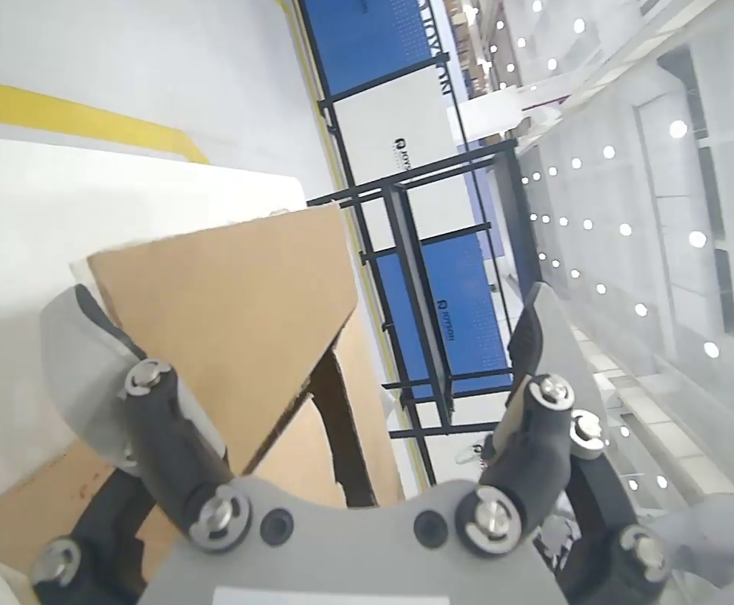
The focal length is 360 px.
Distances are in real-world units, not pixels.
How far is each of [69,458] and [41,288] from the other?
0.381ft

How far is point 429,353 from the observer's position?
1089 millimetres

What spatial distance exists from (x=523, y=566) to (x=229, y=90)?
2094 millimetres

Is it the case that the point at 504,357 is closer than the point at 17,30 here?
No

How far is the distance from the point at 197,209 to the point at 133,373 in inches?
15.02

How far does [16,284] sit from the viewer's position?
221 mm

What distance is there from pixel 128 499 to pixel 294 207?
0.642m

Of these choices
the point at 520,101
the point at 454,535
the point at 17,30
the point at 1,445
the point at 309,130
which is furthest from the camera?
the point at 520,101

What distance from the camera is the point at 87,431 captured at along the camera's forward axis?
80 millimetres

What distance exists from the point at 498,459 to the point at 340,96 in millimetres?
3427

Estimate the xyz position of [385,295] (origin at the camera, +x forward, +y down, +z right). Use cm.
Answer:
(336.3, -6.8, 16.9)

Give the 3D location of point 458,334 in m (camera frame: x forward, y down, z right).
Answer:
(3.267, 0.282, 0.813)

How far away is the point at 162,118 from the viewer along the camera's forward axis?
1221mm

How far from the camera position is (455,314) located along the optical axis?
3226 millimetres

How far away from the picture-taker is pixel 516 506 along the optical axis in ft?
0.215

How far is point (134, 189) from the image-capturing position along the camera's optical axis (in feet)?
1.069

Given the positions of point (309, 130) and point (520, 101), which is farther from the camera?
point (520, 101)

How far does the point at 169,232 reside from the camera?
1.186 feet

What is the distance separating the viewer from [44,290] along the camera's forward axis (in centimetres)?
23.8

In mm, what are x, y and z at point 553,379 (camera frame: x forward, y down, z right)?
(85, 18, 43)

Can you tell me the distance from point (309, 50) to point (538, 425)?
3.638 metres

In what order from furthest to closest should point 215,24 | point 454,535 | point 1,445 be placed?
point 215,24 → point 1,445 → point 454,535
